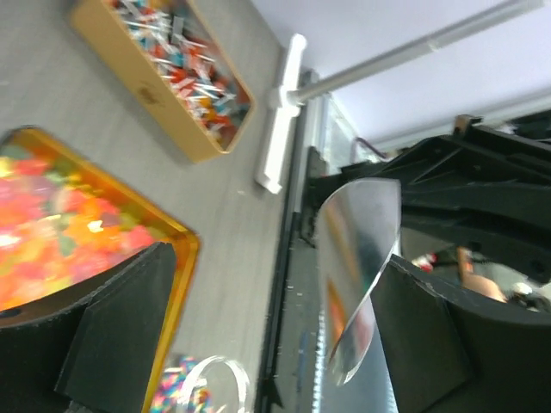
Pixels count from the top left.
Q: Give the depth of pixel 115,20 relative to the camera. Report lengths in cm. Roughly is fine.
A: 29 cm
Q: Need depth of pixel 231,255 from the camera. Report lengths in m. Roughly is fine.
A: 0.43 m
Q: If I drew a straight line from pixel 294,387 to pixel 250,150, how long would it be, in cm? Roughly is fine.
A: 35 cm
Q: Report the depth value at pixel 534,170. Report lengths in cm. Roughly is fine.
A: 18 cm
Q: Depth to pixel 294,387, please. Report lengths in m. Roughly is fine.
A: 0.49 m
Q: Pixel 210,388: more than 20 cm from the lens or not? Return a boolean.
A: True
